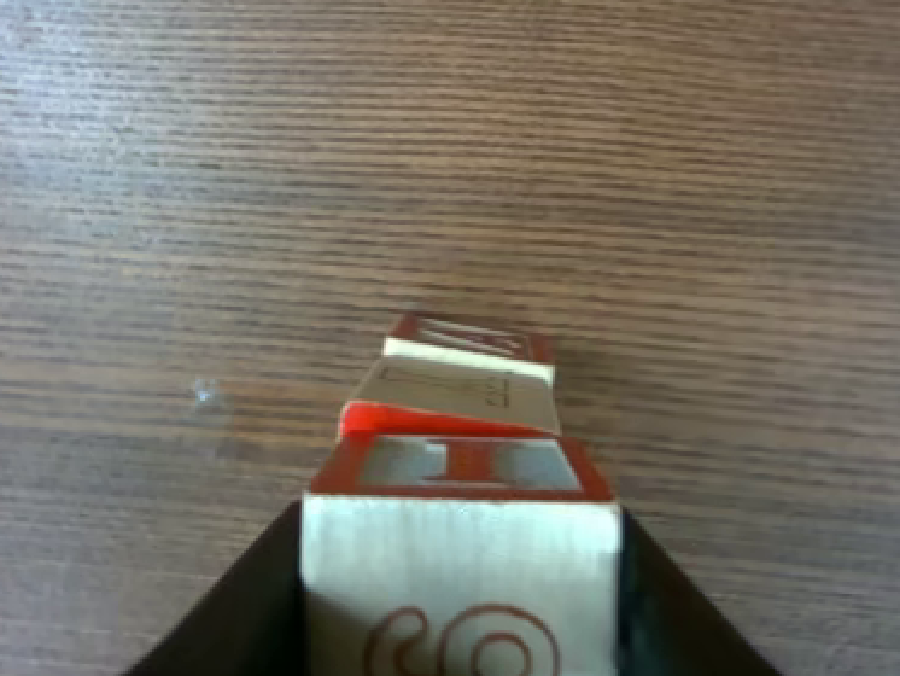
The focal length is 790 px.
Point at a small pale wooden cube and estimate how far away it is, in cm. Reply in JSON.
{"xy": [462, 527], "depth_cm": 7.7}
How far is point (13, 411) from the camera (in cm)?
17.2
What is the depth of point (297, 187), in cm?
16.6
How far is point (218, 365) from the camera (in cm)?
16.9
